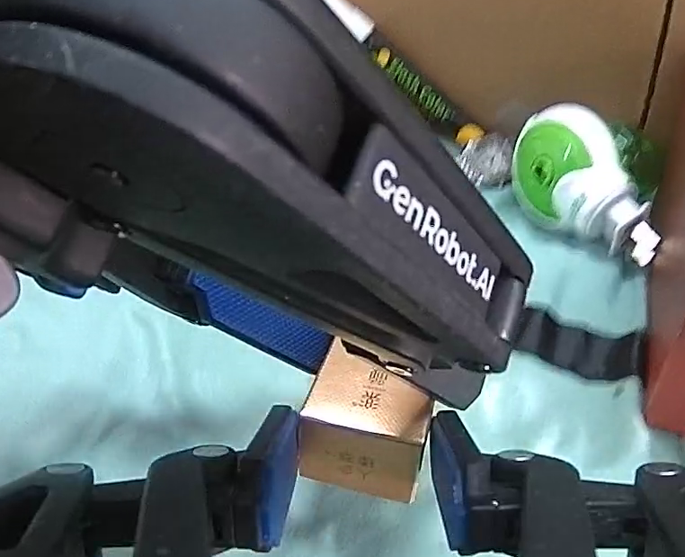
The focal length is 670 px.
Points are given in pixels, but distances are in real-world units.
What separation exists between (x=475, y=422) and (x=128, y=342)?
0.125 meters

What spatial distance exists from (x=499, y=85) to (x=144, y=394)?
0.892 feet

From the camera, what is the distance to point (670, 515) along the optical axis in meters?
0.076

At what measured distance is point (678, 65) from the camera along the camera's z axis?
32.6 cm

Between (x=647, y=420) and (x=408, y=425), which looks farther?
(x=647, y=420)

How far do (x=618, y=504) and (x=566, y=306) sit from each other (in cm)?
19.6

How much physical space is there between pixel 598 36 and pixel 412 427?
0.949 ft

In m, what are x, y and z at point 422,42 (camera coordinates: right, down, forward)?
(0.047, -0.139, 0.378)

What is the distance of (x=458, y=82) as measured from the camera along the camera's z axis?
0.383m

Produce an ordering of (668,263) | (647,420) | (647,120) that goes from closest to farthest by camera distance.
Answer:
(647,420)
(668,263)
(647,120)

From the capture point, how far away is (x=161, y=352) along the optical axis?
0.753 ft

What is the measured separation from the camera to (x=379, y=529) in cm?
17.8

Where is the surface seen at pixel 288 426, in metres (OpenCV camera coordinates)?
(-0.010, 0.028, 0.124)

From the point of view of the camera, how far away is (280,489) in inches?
4.31

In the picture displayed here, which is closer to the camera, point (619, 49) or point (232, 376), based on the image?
point (232, 376)

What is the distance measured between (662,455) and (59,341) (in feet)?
0.715

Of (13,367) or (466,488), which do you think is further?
(13,367)

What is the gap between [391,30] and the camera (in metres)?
0.380

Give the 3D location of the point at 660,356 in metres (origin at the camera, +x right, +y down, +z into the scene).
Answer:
(0.111, 0.028, 0.214)

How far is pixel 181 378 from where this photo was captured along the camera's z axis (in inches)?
8.66

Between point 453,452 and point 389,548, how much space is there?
0.077 meters

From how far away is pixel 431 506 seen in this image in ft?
0.607

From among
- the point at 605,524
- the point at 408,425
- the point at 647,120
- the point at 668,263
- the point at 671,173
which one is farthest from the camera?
the point at 647,120
